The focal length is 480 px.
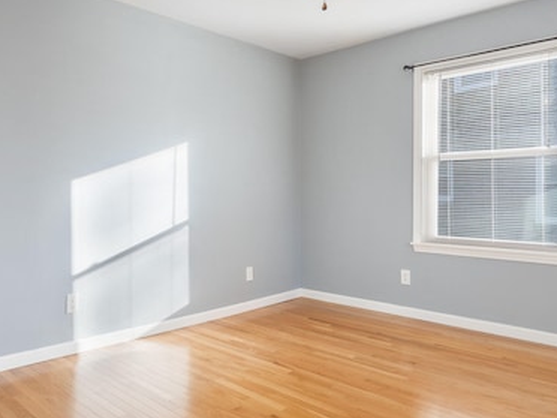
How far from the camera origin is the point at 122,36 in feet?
11.1

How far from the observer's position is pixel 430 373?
124 inches

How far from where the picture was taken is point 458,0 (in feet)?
12.3

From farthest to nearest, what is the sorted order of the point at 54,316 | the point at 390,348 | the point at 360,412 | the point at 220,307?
the point at 220,307
the point at 390,348
the point at 54,316
the point at 360,412

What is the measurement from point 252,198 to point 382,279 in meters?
1.42

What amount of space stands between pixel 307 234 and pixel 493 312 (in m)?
1.84

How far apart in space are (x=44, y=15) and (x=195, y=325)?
265cm

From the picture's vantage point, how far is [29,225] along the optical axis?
9.37 feet

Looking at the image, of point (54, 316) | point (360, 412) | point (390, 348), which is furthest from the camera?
point (390, 348)

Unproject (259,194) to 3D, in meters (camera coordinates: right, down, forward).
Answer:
(-0.20, -0.15, 4.72)

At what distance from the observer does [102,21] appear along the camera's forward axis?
3248 mm

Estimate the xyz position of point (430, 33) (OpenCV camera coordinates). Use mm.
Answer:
(1280, -1517, 4290)

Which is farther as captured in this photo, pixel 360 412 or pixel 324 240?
pixel 324 240

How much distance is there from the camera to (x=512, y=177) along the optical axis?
13.2 ft

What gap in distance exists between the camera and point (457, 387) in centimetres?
295

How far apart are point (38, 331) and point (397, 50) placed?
12.4ft

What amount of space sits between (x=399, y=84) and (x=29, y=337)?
3.68 m

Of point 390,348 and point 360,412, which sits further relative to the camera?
point 390,348

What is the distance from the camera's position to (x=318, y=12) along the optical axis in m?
3.79

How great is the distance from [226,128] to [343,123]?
1.23 meters

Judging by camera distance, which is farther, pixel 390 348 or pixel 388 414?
pixel 390 348

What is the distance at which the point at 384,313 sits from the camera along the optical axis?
4.59 meters

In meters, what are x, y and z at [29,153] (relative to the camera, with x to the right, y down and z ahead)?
(-1.60, -0.36, 2.85)
